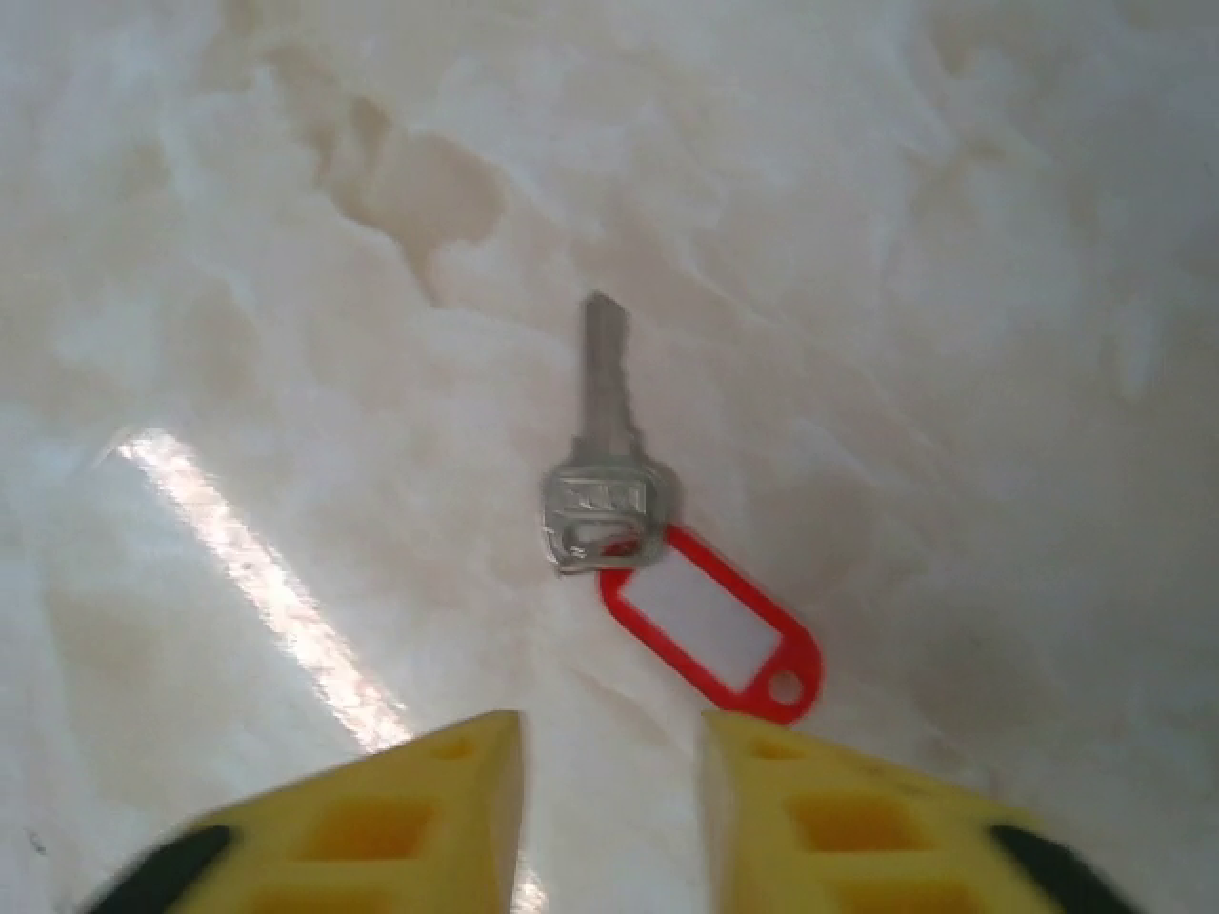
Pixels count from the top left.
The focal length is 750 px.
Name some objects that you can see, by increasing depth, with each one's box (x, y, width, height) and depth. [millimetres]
- red key tag: [600, 526, 223, 198]; 146 mm
- silver metal key: [543, 293, 133, 280]; 148 mm

